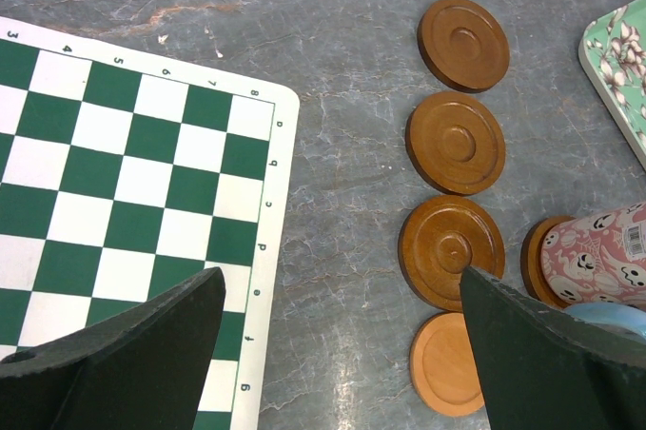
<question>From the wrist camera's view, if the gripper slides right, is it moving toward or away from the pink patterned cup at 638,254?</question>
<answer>toward</answer>
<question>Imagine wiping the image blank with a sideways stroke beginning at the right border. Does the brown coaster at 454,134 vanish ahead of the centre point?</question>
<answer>yes</answer>
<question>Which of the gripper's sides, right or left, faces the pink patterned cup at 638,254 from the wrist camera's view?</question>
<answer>right</answer>
